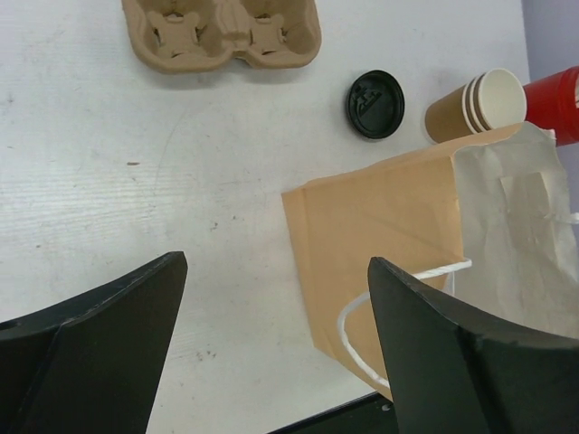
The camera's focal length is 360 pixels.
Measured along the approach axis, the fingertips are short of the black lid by 14.4 in.
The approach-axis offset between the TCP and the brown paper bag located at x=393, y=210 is 3.6 in.
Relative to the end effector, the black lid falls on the right.
